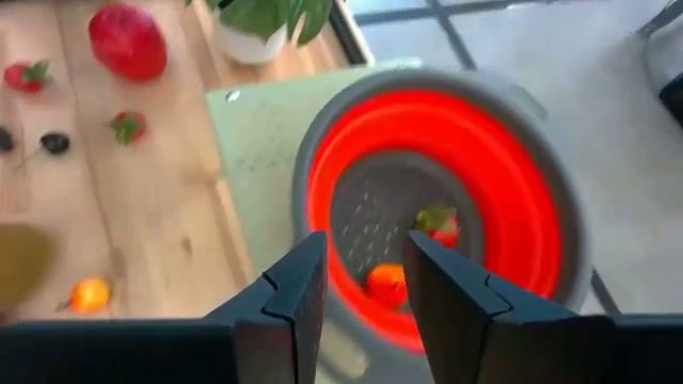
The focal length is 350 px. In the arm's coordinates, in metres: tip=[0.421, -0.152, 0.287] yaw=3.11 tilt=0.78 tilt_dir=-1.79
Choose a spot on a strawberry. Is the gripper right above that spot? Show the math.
Strawberry: pixel (438, 224)
Where the gripper would land: (299, 310)
Offset right in the image ≈ 0.091 m
Offset up in the image ≈ 0.055 m
Image right, in the arm's axes = (cos(yaw), sin(yaw)) = (cos(3.11), sin(3.11)) = (-1.000, 0.032)
Image up, in the arm's axes = (-sin(yaw), cos(yaw)) = (-0.032, -1.000)
Move = offset right * image right + offset up * image up = 0.091 * (-1.000, 0.032) + 0.055 * (-0.032, -1.000) = (-0.093, -0.052) m
New position = tip + move = (0.421, -0.152) + (-0.093, -0.052) = (0.328, -0.204) m
Length of the move = sqrt((-0.093)^2 + (-0.052)^2) = 0.107 m
Lined up (within 0.02 m)? 0.107 >= 0.02, so no
